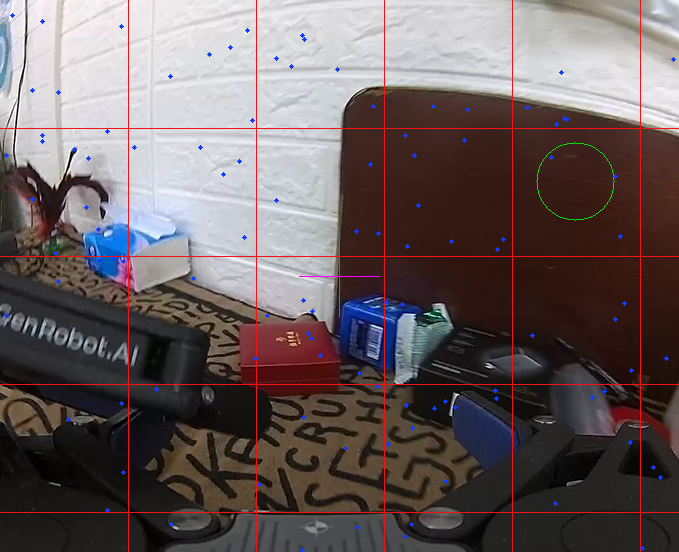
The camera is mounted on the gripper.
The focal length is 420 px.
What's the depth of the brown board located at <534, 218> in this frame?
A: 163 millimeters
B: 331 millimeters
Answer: B
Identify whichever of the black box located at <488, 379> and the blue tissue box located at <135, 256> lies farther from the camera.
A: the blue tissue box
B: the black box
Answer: A
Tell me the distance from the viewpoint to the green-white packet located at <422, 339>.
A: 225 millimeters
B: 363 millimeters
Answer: B
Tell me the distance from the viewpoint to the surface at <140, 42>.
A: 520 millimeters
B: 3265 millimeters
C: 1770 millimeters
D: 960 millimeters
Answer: A
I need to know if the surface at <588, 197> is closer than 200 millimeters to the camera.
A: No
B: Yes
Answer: A
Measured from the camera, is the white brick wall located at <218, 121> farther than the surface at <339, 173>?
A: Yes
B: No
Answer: A
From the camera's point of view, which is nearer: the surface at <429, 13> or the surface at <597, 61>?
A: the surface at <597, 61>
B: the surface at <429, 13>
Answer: A
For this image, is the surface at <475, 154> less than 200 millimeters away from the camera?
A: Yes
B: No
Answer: B
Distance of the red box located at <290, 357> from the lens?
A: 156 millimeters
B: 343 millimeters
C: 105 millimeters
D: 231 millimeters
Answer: B
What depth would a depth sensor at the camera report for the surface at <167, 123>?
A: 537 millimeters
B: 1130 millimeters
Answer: A
